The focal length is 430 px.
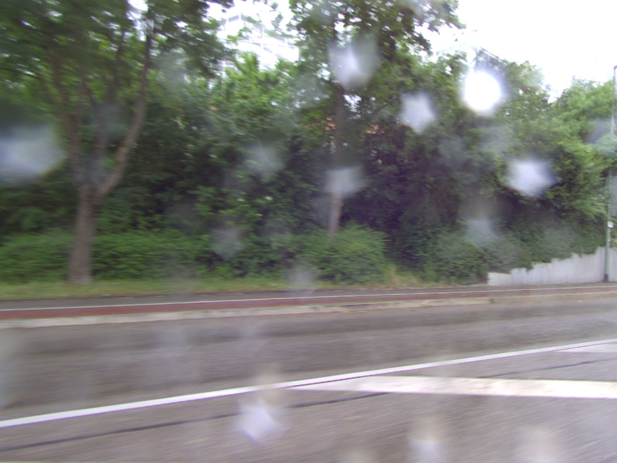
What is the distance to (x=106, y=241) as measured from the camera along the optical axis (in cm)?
1269

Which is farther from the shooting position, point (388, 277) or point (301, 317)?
point (388, 277)

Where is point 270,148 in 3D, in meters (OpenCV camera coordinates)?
(-1.24, -2.69, 14.76)

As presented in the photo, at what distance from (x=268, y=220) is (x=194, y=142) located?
11.9 feet

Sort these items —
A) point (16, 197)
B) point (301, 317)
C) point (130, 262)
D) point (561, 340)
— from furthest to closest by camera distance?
1. point (561, 340)
2. point (16, 197)
3. point (130, 262)
4. point (301, 317)

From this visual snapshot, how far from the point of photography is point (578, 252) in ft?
50.7

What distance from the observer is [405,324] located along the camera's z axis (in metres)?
15.7

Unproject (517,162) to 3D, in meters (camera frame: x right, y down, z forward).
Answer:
(6.88, -2.21, 13.56)

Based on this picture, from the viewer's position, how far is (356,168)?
19.4 m

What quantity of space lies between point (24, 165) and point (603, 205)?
20.5 m

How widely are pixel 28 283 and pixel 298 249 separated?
722 cm

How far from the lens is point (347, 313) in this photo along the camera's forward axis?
28.3ft

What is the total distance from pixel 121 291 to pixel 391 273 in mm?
7536

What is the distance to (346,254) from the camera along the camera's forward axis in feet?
41.9

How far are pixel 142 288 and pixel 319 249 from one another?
5.02m

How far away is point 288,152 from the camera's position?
51.3ft

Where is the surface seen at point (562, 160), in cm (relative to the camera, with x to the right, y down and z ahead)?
(850, -228, 1358)

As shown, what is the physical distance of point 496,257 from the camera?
14404 millimetres

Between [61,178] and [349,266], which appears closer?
[349,266]

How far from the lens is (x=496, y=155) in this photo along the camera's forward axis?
44.1 ft

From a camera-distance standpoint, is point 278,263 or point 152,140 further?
point 152,140

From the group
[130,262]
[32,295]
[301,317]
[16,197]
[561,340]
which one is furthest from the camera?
[561,340]

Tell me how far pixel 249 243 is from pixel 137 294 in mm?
4042
